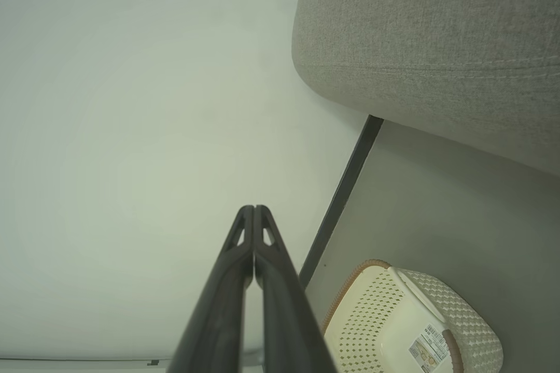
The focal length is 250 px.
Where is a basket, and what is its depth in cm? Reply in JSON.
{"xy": [402, 327], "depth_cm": 51.9}
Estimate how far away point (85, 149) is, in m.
0.528
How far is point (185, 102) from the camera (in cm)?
53.1
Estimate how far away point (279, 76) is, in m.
0.546
